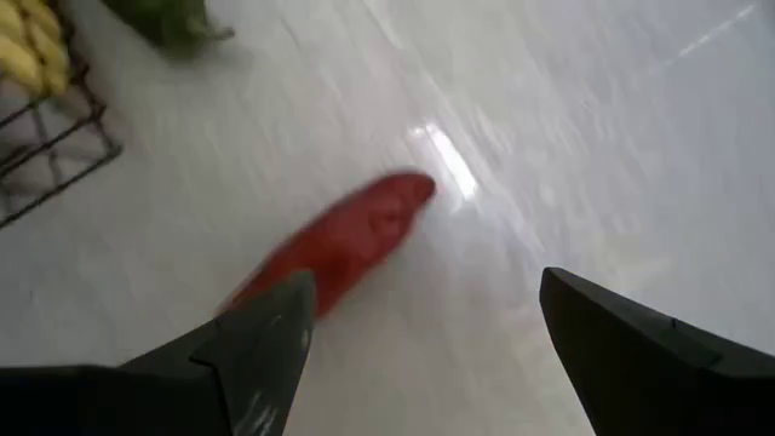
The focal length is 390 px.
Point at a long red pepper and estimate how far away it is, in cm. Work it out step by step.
Pixel: (345, 242)
Edges: (309, 222), (361, 278)
Apparent size = sqrt((361 - 309)^2 + (278 - 222)^2) = 76 px
Actual size: about 3.7 cm
Distance from the camera = focal length * actual size / apparent size = 390 * 3.7 / 76 = 19.0 cm
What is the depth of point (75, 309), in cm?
22.2
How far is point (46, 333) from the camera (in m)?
0.223
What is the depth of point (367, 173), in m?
0.218
